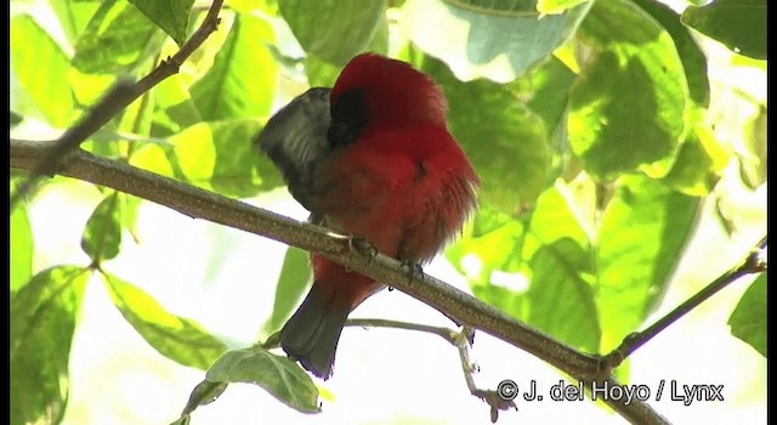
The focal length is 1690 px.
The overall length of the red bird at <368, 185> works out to 14 cm.
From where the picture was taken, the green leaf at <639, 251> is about 66 cm away.
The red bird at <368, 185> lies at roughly 72 cm from the camera.
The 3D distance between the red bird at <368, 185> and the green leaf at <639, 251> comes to 13 cm.
